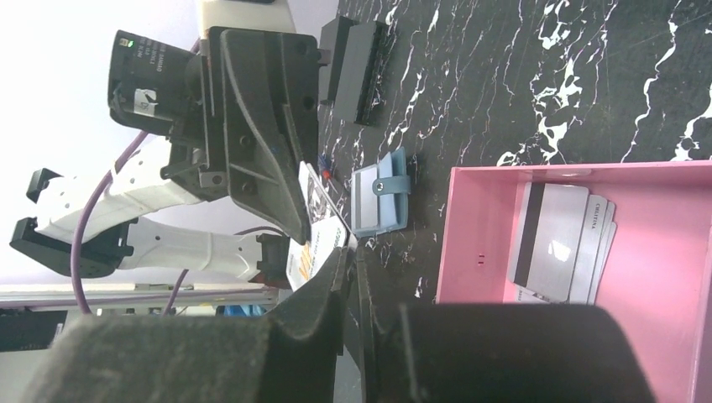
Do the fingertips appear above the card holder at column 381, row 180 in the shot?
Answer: No.
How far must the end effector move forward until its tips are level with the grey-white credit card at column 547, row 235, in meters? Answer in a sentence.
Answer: Along the gripper's pointing direction, the grey-white credit card at column 547, row 235 lies ahead of the fingertips by 0.079 meters.
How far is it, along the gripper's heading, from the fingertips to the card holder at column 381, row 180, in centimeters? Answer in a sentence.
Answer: The approach-axis offset between the TCP and the card holder at column 381, row 180 is 23.3 centimeters.
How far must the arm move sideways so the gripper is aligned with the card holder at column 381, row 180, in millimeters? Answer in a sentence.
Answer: The lateral move that lines the hand up with the card holder at column 381, row 180 is 42 millimeters to the right.
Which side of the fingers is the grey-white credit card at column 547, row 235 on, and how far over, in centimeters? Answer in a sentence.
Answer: For the fingers to line up with the grey-white credit card at column 547, row 235, the hand should shift 15.8 centimeters to the right.
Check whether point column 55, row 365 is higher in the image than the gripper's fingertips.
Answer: No.
